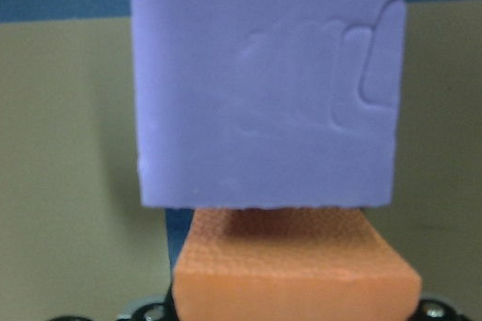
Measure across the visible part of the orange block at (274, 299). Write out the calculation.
Real size ≈ 5.8 cm
Opposite edges: (174, 299), (419, 299)
Apparent size = 419 - 174 = 245 px
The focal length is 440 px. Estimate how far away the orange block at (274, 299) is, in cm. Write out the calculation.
Depth = focal length × real size / apparent size = 440 × 5.8 / 245 = 10.4 cm
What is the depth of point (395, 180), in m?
0.162
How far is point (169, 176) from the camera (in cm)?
10.0
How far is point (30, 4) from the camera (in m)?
0.155
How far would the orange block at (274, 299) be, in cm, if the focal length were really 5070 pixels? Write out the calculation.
Depth = focal length × real size / apparent size = 5070 × 5.8 / 245 = 120.0 cm
